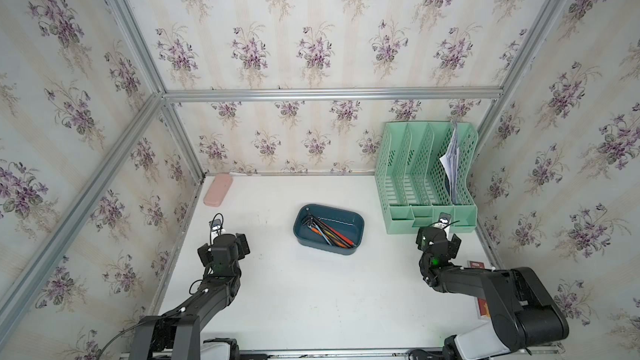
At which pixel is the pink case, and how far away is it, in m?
(221, 184), 1.157 m
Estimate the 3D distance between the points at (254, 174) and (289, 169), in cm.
16.1
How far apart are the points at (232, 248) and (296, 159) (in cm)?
61.7
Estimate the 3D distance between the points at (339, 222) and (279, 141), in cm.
42.7
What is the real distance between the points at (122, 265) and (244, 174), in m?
0.606
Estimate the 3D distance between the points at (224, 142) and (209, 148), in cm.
8.0
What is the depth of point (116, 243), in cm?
77.7
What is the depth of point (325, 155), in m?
1.209
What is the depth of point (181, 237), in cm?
107.5
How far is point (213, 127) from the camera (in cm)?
108.9
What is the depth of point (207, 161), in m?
1.213
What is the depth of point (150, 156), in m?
0.931
